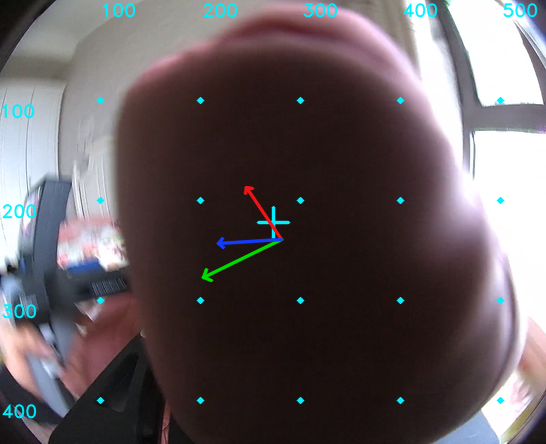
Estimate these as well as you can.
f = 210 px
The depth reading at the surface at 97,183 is 125.8 cm.
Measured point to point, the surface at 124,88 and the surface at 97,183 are 81.6 cm apart.
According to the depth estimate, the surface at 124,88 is 107.9 cm from the camera.
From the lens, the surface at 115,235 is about 57.3 cm away.
